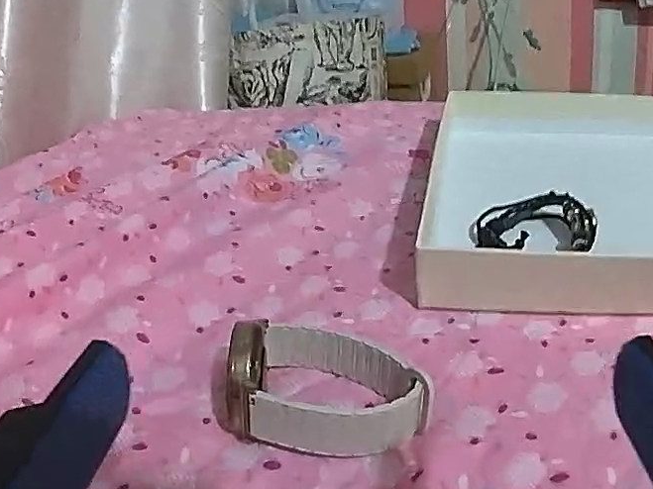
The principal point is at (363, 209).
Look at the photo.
Question: What are the coordinates, in cm, of the white-strapped watch in a camera-centered frame with axes x forward, y left, z up?
Answer: (20.0, 3.9, -8.2)

